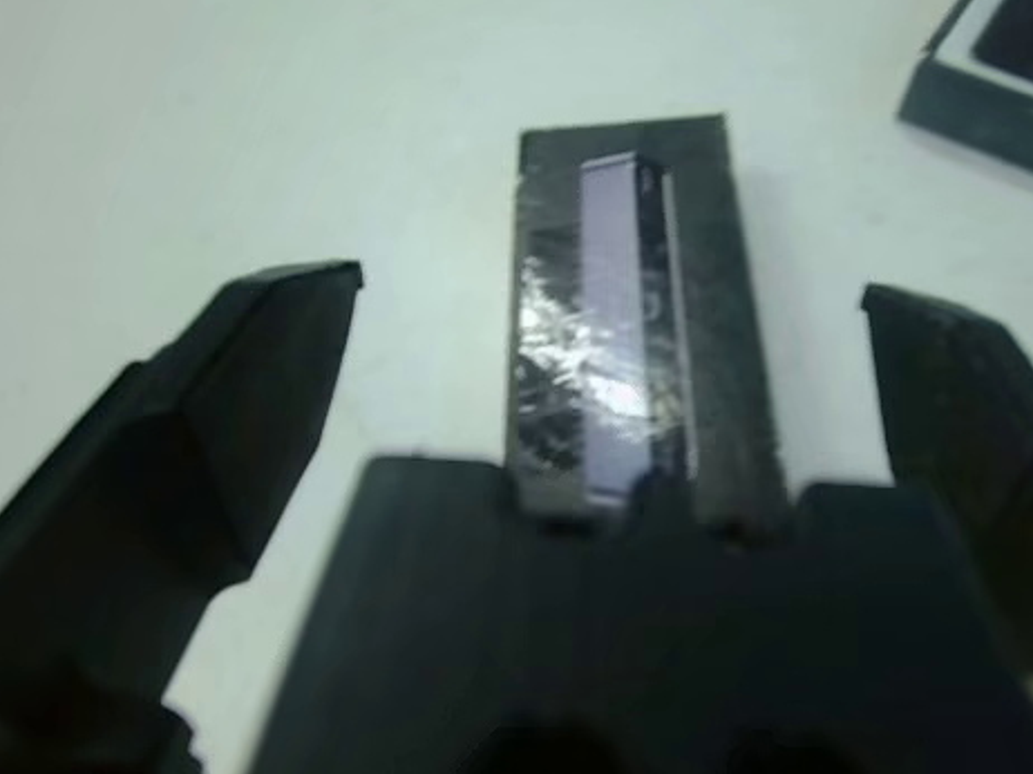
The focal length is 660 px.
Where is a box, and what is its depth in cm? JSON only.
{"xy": [636, 350], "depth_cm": 13.9}
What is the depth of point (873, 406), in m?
0.159
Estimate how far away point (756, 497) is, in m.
0.122
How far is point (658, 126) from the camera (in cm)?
16.9
